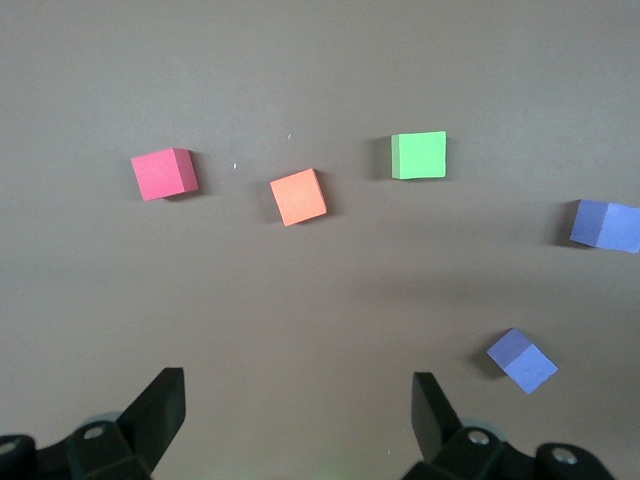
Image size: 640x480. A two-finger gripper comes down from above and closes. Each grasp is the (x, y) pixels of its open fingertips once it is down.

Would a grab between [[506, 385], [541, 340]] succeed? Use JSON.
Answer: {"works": true}

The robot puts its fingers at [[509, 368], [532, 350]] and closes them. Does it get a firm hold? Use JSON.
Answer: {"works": false, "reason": "too_narrow"}

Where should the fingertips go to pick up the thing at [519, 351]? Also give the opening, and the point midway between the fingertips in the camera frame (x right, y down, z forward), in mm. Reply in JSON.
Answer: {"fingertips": [[501, 374], [540, 344]], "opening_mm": 74, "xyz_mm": [300, 175, 584]}

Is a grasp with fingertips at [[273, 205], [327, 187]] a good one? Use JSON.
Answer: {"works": true}

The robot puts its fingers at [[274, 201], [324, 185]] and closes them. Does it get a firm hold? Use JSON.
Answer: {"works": true}

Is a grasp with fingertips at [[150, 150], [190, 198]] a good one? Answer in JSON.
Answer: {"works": true}

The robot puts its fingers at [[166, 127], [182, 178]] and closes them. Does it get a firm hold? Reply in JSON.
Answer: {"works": false, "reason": "finger_hits_object"}

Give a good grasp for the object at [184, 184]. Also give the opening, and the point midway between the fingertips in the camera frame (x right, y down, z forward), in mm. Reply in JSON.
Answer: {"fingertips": [[157, 148], [180, 201]], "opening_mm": 78, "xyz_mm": [-216, -97, 540]}

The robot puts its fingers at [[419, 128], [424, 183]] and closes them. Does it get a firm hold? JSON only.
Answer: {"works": true}

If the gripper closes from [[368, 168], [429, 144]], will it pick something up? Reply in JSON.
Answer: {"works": false, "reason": "finger_hits_object"}

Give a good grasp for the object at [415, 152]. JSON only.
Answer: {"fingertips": [[386, 158], [446, 155]]}

